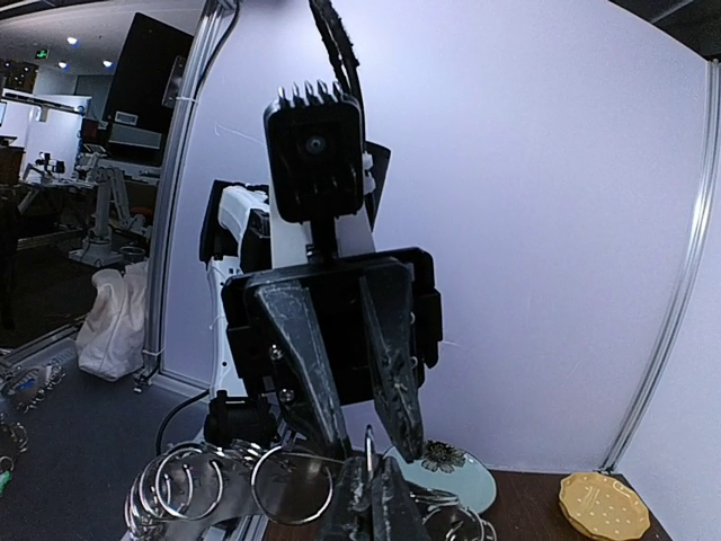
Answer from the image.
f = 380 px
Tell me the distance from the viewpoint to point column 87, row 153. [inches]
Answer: 120.5 inches
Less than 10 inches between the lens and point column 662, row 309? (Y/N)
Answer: N
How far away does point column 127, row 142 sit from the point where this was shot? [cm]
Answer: 450.7 centimeters
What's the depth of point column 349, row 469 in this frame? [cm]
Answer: 8.2 centimeters
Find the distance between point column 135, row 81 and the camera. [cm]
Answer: 58.6 centimeters
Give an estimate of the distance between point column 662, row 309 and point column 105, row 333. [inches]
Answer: 42.8 inches
